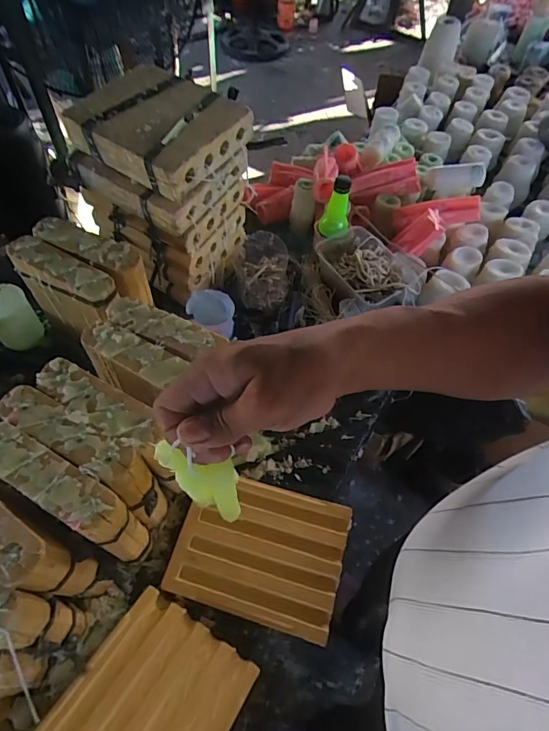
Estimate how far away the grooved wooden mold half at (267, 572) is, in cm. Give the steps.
Endpoints: (181, 528), (340, 581)
Actual size: about 22.4 cm
Size in pixels = sqrt((340 - 181)^2 + (581 - 528)^2) = 168 px
Focal length: about 440 px
Distance from the camera = focal length * actual size / size in pixels = 440 * 22.4 / 168 = 58.7 cm
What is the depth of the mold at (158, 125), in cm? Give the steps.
Endpoints: (63, 113), (253, 125)
Actual size: about 29.0 cm
Size in pixels = sqrt((253 - 63)^2 + (125 - 113)^2) = 190 px
Distance from the camera = focal length * actual size / size in pixels = 440 * 29.0 / 190 = 67.2 cm
